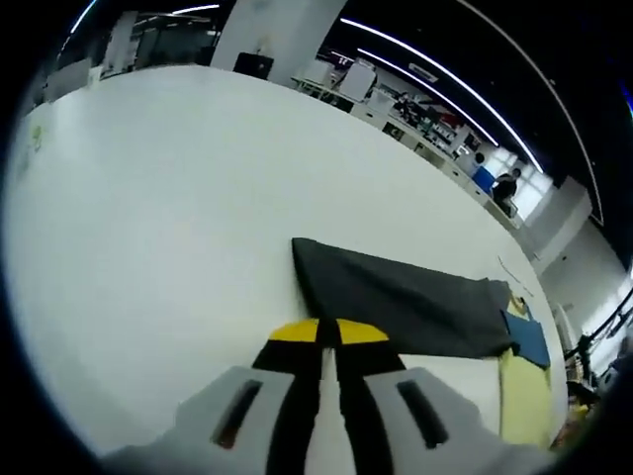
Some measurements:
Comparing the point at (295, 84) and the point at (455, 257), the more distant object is the point at (295, 84).
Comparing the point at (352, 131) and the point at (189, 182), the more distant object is the point at (352, 131).
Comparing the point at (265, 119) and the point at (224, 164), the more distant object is the point at (265, 119).
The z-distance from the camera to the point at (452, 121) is 178 inches.
